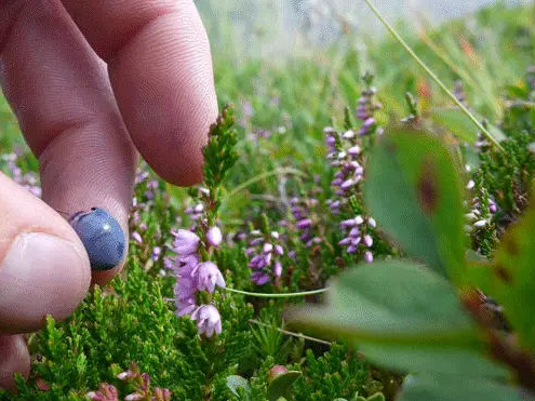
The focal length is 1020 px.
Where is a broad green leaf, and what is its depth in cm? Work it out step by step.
Position in the image: (401, 320)
Edges: (295, 309), (505, 370)
Size in pixels = sqrt((505 - 295)**2 + (370 - 309)**2) = 219 px
Actual size ~ 1.7 cm
Distance = focal length * actual size / size in pixels = 1020 * 1.7 / 219 = 7.9 cm
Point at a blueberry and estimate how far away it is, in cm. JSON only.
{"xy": [101, 238], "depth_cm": 15.5}
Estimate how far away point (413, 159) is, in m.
0.083
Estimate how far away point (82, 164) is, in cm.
19.1
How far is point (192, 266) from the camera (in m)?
0.132
